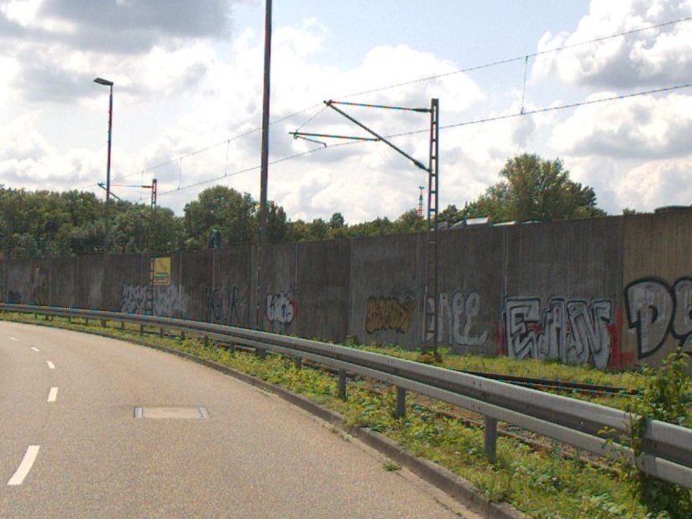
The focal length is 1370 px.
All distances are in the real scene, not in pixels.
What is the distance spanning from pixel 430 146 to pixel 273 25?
1313 cm

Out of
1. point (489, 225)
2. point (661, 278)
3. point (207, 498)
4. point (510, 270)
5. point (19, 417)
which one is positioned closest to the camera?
point (207, 498)

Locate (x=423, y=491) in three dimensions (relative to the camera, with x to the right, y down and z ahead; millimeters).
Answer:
(626, 1791, 11092)

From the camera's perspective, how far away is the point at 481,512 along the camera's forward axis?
10.1 m

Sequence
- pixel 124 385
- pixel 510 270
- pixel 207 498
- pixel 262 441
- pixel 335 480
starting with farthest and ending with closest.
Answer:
pixel 510 270 → pixel 124 385 → pixel 262 441 → pixel 335 480 → pixel 207 498

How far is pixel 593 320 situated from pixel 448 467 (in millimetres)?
26922

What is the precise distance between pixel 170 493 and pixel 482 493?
2.59 meters

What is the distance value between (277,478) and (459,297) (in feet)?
110

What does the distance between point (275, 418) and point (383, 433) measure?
339 cm

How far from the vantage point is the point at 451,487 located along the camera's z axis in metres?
11.1

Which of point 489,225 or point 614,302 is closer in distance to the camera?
point 614,302

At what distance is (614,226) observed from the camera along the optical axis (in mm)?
37441

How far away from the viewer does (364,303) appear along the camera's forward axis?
52.4 metres

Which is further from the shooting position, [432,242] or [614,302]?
[432,242]

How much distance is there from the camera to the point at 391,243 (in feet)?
165

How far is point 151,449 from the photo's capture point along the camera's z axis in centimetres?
1406

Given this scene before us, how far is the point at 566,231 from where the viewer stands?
3950cm

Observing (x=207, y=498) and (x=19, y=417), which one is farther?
(x=19, y=417)

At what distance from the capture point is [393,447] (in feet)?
43.8

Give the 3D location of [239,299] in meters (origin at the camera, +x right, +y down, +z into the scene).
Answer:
(-5.16, 1.85, 66.21)

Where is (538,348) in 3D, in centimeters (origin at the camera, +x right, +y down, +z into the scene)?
(563, 249, 4065)

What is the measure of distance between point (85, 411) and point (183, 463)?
5.91 m

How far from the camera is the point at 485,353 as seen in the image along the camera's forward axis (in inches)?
1706
